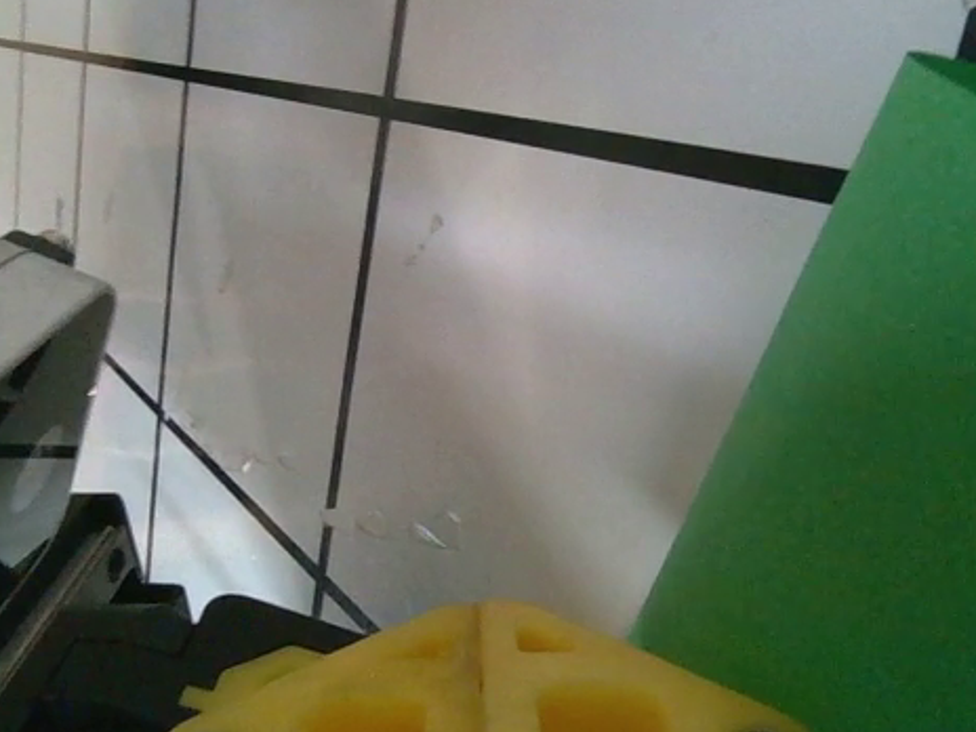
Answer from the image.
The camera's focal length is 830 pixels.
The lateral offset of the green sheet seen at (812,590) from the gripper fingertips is 0.03 metres to the right.
